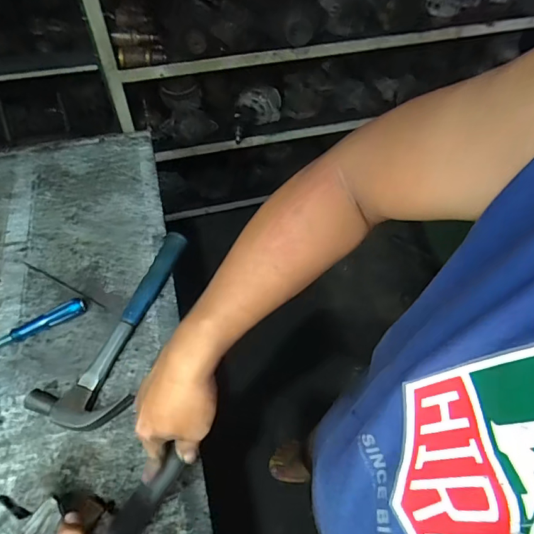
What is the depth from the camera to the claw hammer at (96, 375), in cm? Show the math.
Edge pixels: (184, 237), (33, 411)
Real size across the line of sight ≈ 35.1 cm
Apparent size = √((184 - 33)² + (411 - 237)²) = 230 px
Focal length ≈ 430 px
Distance = focal length · real size / apparent size = 430 · 35.1 / 230 = 65.6 cm
